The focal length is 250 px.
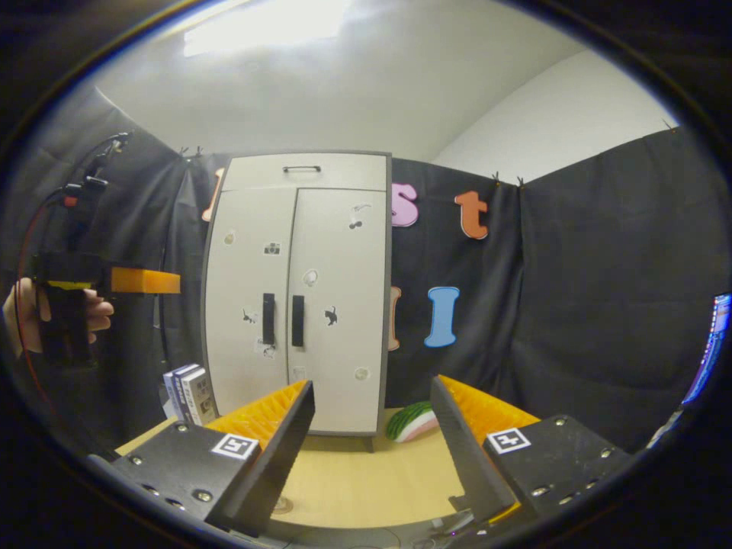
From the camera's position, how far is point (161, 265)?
2.532ft

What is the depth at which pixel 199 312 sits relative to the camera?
2.751 ft

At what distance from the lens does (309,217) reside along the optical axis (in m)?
0.647

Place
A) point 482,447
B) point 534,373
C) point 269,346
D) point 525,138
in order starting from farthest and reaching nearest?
point 525,138, point 534,373, point 269,346, point 482,447

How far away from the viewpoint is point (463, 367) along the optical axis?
104.5 centimetres

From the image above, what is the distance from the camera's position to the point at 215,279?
1.936ft

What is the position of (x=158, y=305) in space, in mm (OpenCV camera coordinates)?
(-798, 127, 679)

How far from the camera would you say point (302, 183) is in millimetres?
660

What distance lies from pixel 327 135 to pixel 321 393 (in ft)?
8.560

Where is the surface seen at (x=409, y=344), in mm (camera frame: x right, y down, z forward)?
(190, 349, 1025)

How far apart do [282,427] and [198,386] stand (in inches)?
33.36

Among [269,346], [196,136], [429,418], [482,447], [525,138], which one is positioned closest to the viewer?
[482,447]

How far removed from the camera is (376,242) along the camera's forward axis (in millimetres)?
660

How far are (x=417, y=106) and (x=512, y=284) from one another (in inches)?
76.07

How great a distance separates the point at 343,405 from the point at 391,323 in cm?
48.6

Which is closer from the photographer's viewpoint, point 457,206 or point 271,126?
point 457,206

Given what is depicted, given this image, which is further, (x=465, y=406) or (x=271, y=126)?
(x=271, y=126)

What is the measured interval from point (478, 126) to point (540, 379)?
92.73 inches

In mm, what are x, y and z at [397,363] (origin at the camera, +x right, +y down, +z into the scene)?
(141, 448, 1013)

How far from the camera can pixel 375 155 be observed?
2.326 ft

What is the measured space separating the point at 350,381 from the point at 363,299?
0.266 meters

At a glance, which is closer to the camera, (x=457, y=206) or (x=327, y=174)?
(x=327, y=174)

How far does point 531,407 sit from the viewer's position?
832mm
